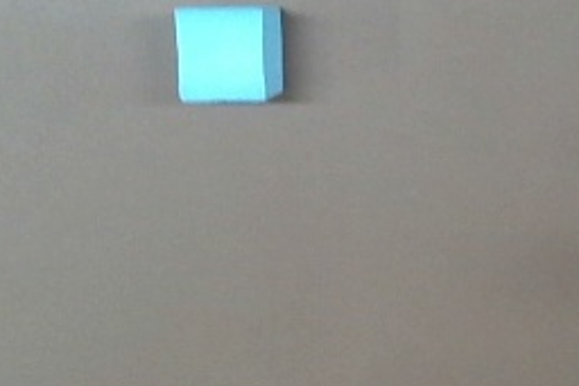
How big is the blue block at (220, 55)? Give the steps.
Real size ~ 6.9 cm
Opposite edges: (177, 55), (281, 55)
Apparent size = 281 - 177 = 104 px
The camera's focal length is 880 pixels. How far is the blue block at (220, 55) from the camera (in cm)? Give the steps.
Depth = focal length * real size / apparent size = 880 * 6.9 / 104 = 58.4 cm
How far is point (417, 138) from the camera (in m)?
0.64
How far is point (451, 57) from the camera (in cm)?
62.9
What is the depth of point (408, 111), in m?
0.64
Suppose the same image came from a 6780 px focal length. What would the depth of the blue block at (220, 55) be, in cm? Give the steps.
Depth = focal length * real size / apparent size = 6780 * 6.9 / 104 = 449.8 cm
